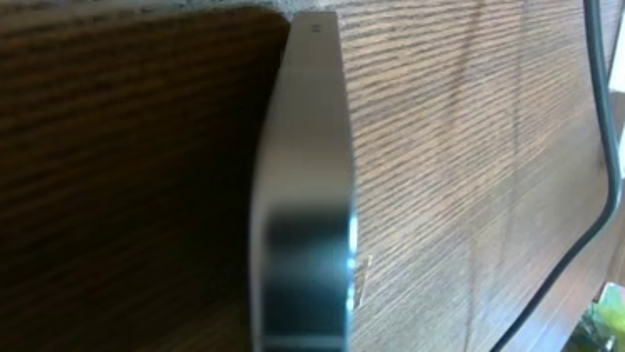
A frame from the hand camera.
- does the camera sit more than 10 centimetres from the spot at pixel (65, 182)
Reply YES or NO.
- NO
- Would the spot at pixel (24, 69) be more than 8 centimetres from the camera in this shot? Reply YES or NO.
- NO
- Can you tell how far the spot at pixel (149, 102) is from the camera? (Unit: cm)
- 7.8 centimetres
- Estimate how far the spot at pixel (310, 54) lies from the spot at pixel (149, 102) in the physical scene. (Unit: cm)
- 2.4 centimetres
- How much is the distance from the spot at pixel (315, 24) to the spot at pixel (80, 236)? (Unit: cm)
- 5.0 centimetres
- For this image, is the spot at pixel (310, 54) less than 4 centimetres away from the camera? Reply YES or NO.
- NO
